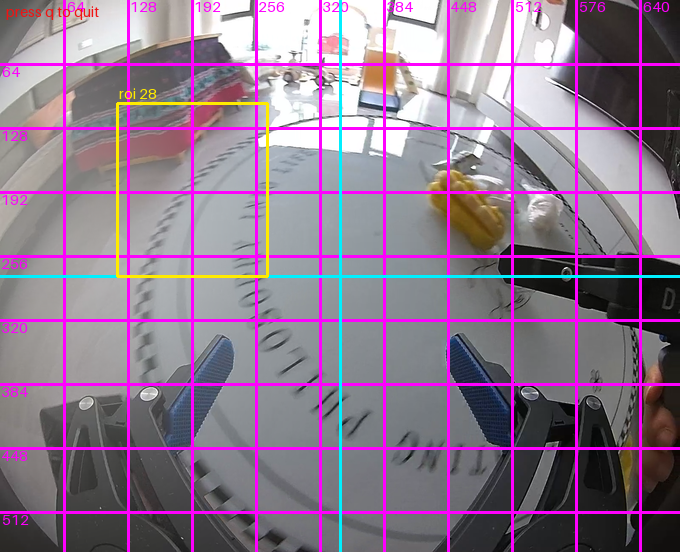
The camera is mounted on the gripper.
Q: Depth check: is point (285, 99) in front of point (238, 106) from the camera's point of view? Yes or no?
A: no
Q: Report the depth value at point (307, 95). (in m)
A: Around 1.95 meters.
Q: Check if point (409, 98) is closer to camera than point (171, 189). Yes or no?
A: no
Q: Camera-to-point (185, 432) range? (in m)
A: I'd say 0.06 meters.
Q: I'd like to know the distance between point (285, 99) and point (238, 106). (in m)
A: ~0.46 meters
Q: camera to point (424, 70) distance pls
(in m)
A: The depth is 2.51 meters.
